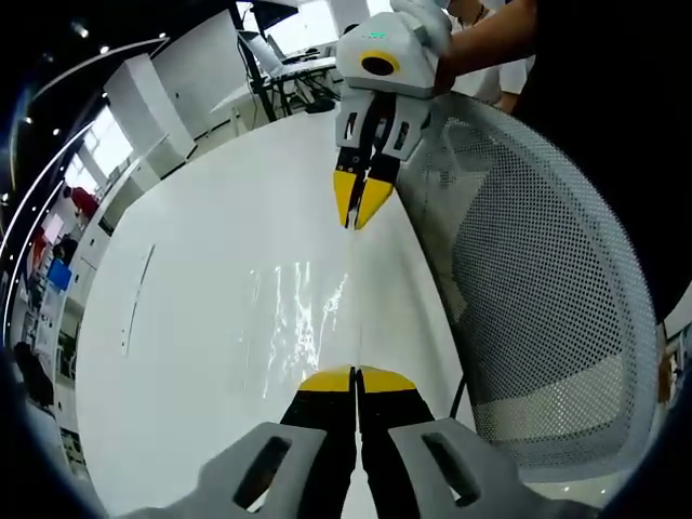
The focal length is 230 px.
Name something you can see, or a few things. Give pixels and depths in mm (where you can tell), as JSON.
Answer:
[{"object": "long white table", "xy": [216, 323], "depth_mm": 270}, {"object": "clear plastic zip bag", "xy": [309, 314]}]

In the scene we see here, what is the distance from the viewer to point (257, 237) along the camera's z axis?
342 mm

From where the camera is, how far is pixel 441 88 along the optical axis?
0.145m

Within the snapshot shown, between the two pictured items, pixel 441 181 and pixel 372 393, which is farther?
pixel 441 181

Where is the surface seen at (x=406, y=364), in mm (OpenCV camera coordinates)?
(53, 103, 204)

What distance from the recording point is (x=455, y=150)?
0.762 feet

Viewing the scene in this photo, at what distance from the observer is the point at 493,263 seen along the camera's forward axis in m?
0.205

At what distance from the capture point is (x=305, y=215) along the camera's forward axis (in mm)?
345

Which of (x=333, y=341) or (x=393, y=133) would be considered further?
(x=333, y=341)

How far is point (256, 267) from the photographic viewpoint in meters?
0.309

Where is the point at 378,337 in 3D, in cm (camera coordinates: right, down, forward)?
(2.8, 8.0, 22.5)

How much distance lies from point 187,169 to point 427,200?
0.858m

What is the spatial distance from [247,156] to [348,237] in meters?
0.448

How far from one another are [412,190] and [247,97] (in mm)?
2010

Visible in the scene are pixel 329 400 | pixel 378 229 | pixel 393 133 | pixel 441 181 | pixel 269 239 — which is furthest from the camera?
pixel 269 239

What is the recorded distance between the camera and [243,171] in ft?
1.595

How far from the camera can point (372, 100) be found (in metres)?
0.158

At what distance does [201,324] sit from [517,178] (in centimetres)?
43.1
